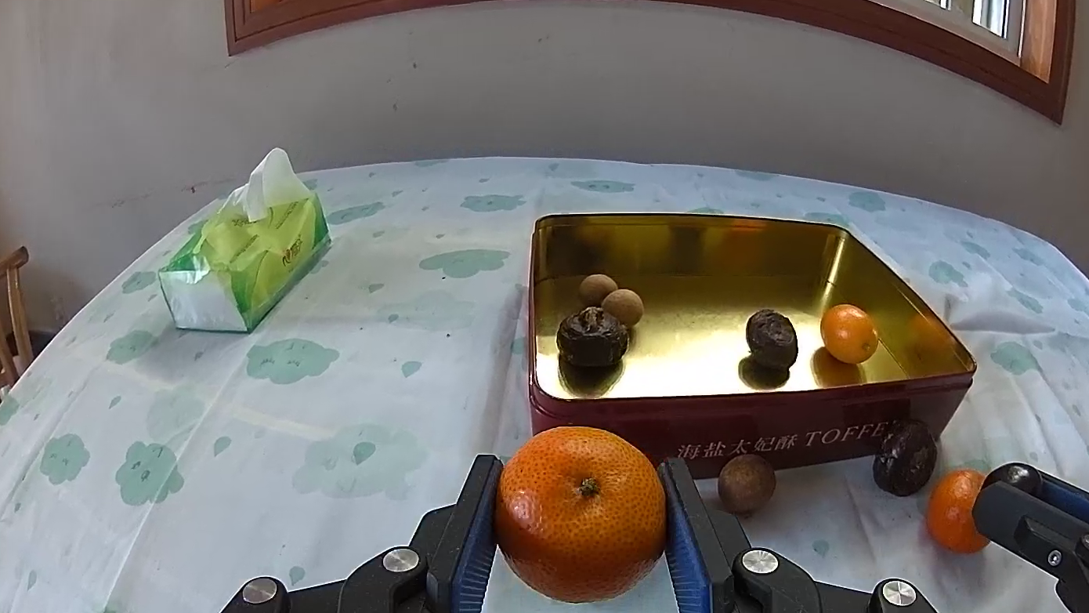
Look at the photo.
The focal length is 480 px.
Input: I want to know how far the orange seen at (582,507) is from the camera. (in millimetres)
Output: Around 95 millimetres.
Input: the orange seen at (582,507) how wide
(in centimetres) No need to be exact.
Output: roughly 4 centimetres
